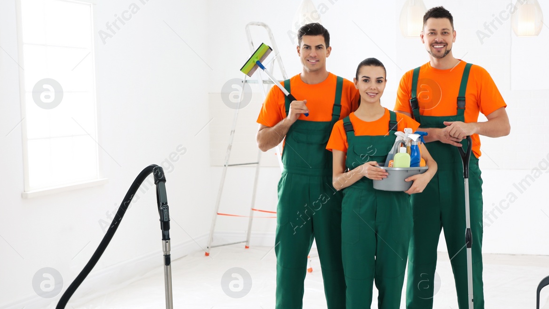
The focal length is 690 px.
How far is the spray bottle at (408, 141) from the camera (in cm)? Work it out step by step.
Edges: (408, 127), (408, 153)
Real size ≈ 11.1 cm
Size in pixels = 153 − 127 = 26 px
Distance from the camera = focal length × real size / size in pixels = 690 × 11.1 / 26 = 294.6 cm
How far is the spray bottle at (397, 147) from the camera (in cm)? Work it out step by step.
Edges: (399, 131), (399, 166)
Real size ≈ 15.3 cm
Size in pixels = 166 − 131 = 35 px
Distance from the camera = focal length × real size / size in pixels = 690 × 15.3 / 35 = 301.6 cm
